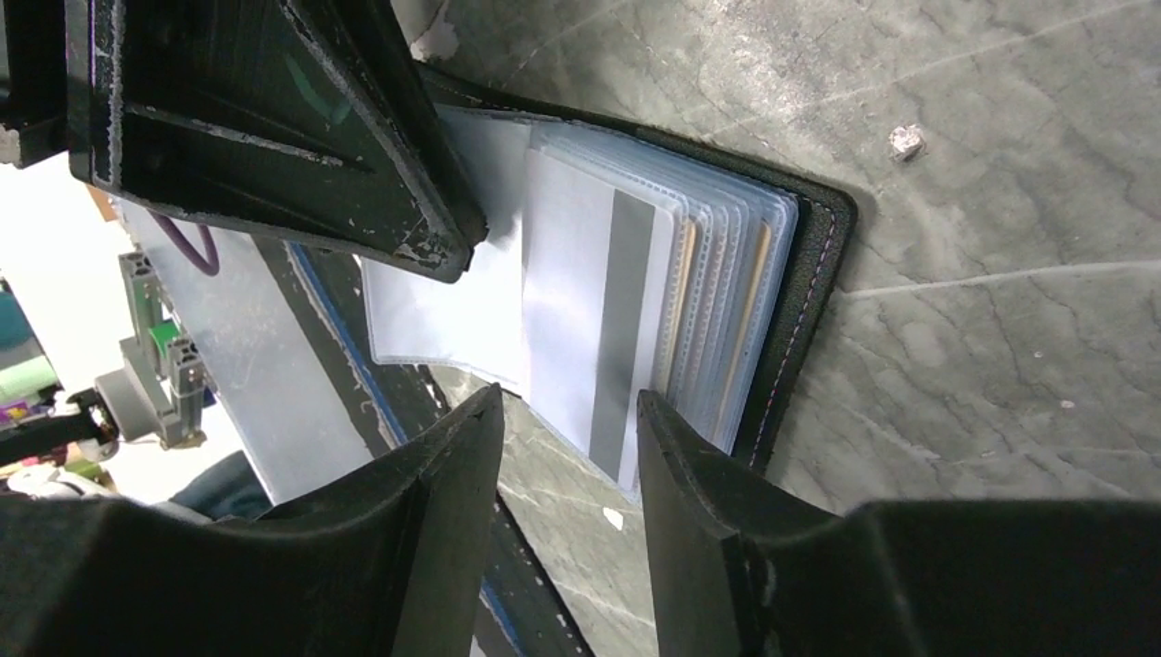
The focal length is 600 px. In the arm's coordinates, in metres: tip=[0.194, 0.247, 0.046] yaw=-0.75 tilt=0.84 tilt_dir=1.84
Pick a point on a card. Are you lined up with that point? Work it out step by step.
Card: pixel (603, 322)
Spot straight below the gripper: (609, 376)
Offset right in the image ≈ -0.002 m
Offset up in the image ≈ 0.016 m
Image right, in the arm's axes = (cos(yaw), sin(yaw)) = (cos(-0.75), sin(-0.75)) = (0.732, -0.682)
Image up, in the arm's axes = (-sin(yaw), cos(yaw)) = (0.682, 0.732)
Move = offset right × image right + offset up × image up = -0.002 × (0.732, -0.682) + 0.016 × (0.682, 0.732) = (0.009, 0.013) m
Target = tip + move = (0.194, 0.247) + (0.009, 0.013) = (0.203, 0.260) m
Distance to move = √(0.009² + 0.013²) = 0.016 m
Lined up (within 0.02 m)? 0.016 < 0.02, so yes
